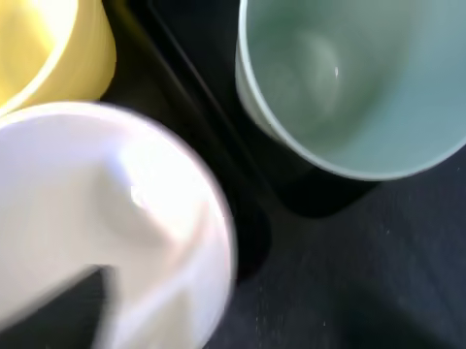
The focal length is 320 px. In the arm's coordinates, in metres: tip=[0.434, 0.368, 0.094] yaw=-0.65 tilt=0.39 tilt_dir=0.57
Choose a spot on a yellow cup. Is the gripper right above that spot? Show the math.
Yellow cup: pixel (12, 54)
Where the gripper would land: (205, 225)
Error right in the image ≈ -0.092 m
Error up in the image ≈ 0.083 m
Image right, in the arm's axes = (cos(yaw), sin(yaw)) = (cos(-0.65), sin(-0.65)) = (0.796, -0.605)
Image up, in the arm's axes = (-sin(yaw), cos(yaw)) = (0.605, 0.796)
Move = error right · image right + error up · image up = -0.092 · (0.796, -0.605) + 0.083 · (0.605, 0.796) = (-0.023, 0.122) m
Goal = tip + move = (0.434, 0.368) + (-0.023, 0.122) = (0.411, 0.490) m
Distance to move = √((-0.023)² + 0.122²) = 0.124 m
Lined up (within 0.02 m)? 0.124 ≥ 0.02, so no
